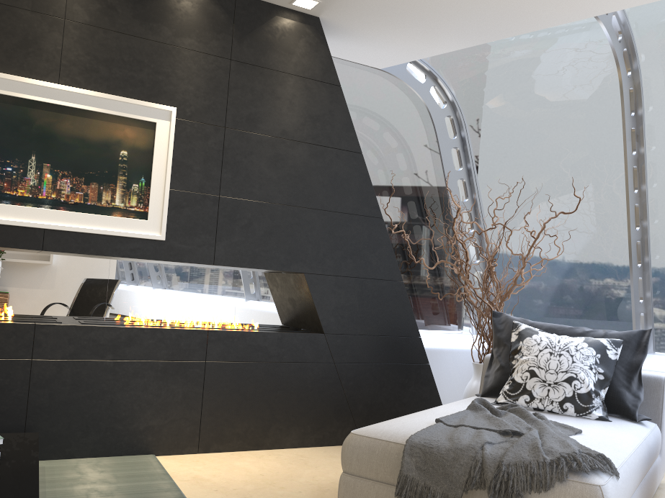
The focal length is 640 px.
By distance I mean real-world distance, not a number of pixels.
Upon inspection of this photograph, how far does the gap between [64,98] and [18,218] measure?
0.72 meters

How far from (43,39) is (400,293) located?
9.06ft

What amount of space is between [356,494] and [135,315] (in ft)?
6.03

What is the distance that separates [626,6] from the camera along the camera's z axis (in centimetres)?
386

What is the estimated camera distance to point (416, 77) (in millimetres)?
5843

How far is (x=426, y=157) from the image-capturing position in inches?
231

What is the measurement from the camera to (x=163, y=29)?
3.88 m

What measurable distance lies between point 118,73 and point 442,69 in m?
3.08

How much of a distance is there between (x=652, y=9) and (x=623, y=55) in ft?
1.39

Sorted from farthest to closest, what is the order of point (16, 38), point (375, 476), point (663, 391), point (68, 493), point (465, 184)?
point (465, 184), point (663, 391), point (16, 38), point (68, 493), point (375, 476)

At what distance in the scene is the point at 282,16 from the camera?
4.24 meters

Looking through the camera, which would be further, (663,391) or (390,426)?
(663,391)

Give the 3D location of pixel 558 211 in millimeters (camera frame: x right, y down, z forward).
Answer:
(1973, -330, 5537)

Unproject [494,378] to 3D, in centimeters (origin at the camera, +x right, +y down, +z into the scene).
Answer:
(103, 83, 404)

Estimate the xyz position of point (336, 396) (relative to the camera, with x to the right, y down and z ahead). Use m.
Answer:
(0.03, 1.01, 4.35)

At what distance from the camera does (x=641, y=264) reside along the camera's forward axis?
5080 mm

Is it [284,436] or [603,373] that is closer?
[603,373]

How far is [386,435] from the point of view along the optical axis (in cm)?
287

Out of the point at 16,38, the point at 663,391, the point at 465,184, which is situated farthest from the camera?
the point at 465,184

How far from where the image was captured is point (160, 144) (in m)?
3.84

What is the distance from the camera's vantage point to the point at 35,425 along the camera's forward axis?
351 cm

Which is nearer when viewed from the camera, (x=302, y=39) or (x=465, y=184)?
(x=302, y=39)

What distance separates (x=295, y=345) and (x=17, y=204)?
185cm
